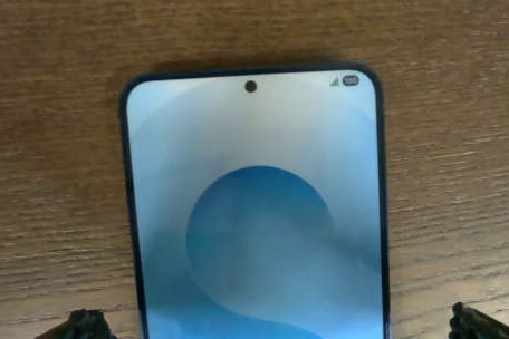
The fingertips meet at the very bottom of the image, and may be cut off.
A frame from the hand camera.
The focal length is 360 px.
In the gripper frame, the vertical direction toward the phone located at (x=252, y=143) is up.
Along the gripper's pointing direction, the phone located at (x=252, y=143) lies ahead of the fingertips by 3.1 centimeters.
